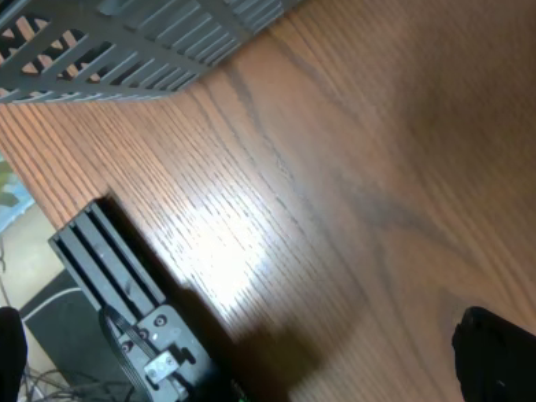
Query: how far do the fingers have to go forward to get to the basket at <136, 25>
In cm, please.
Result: roughly 11.3 centimetres
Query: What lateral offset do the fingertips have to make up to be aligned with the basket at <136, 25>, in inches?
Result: left: 1.5 inches
